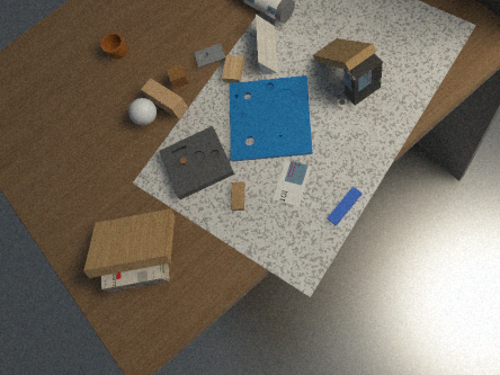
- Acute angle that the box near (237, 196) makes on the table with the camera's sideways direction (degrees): 88
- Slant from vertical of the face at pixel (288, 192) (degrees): 90
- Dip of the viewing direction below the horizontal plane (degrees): 69
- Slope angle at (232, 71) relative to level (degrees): 0
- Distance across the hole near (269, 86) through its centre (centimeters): 2
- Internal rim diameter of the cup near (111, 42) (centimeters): 4
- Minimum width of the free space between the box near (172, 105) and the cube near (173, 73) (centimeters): 2
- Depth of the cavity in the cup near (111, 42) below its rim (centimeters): 3
